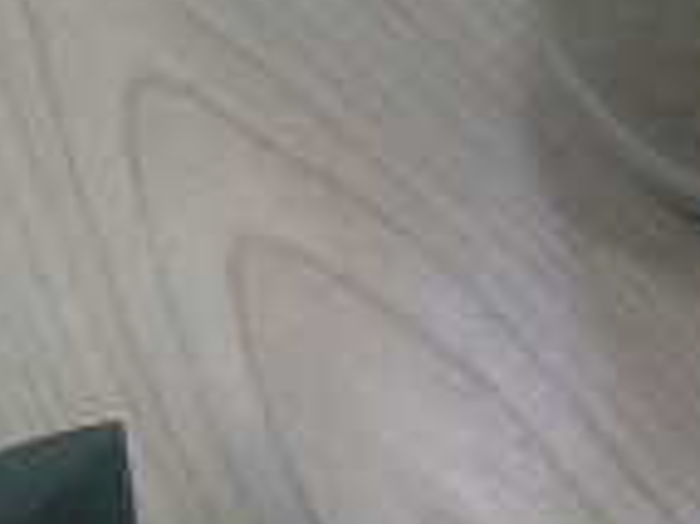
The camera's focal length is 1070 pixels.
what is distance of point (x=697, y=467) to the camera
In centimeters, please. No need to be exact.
11 centimeters
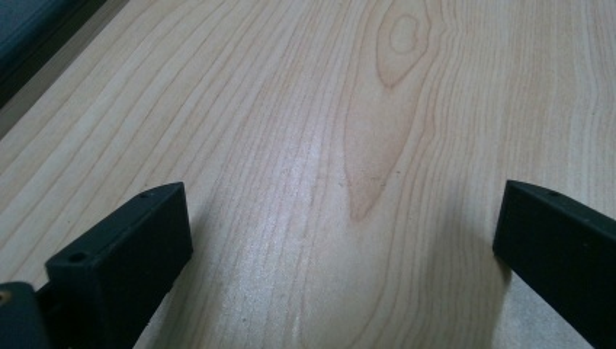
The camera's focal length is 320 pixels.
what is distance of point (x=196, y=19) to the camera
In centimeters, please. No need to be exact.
19 centimeters
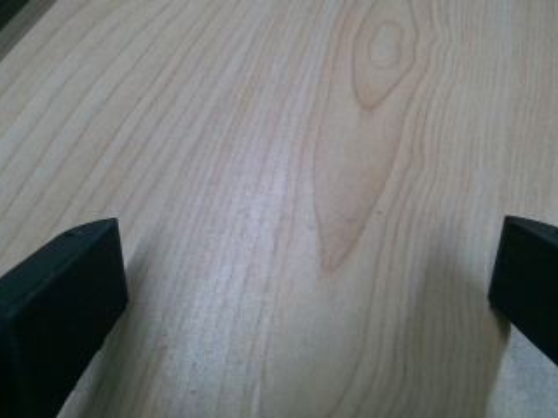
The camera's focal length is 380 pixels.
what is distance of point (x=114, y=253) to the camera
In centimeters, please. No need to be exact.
9 centimeters
